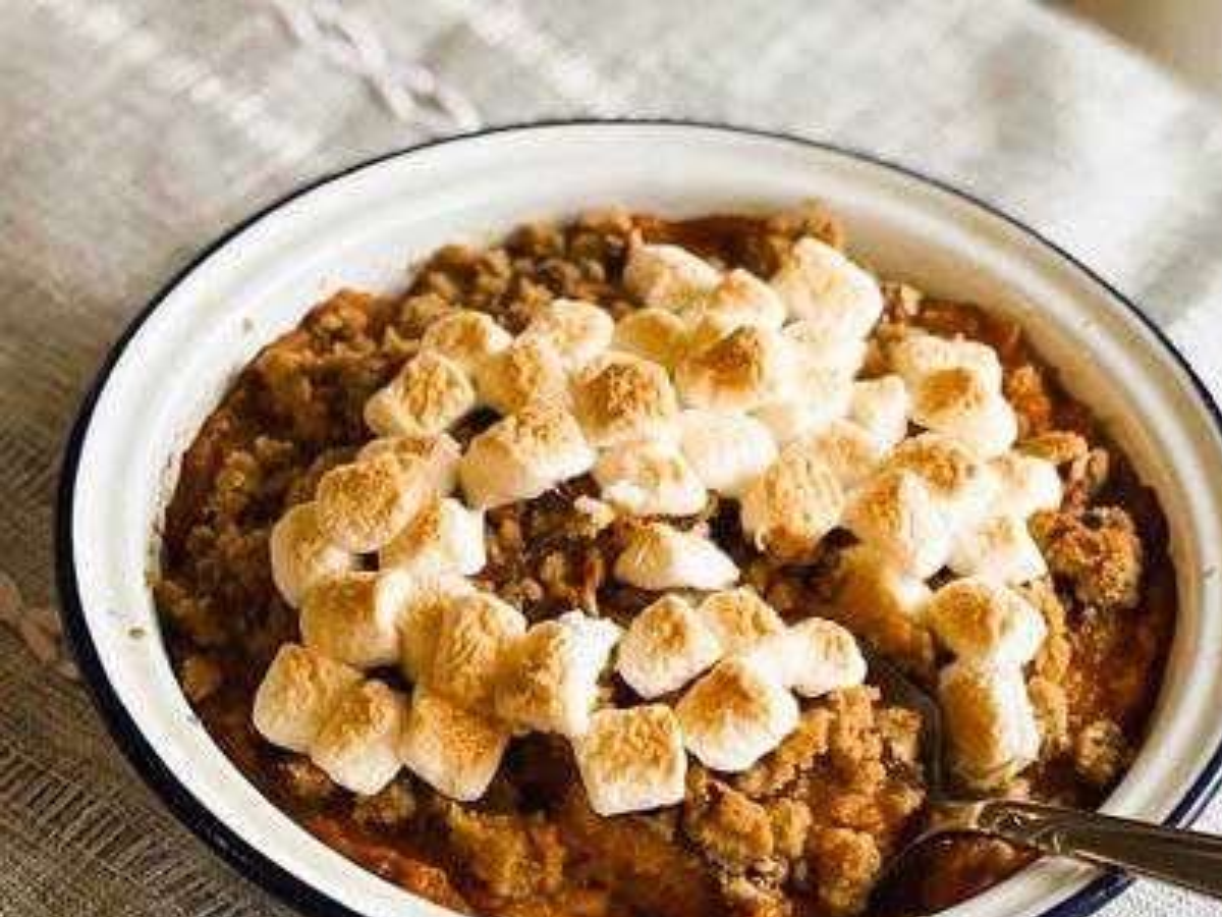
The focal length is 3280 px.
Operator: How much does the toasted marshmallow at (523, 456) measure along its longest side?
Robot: About 2.1 centimetres.
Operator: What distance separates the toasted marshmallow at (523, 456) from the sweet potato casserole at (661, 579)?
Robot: About 3.0 centimetres.
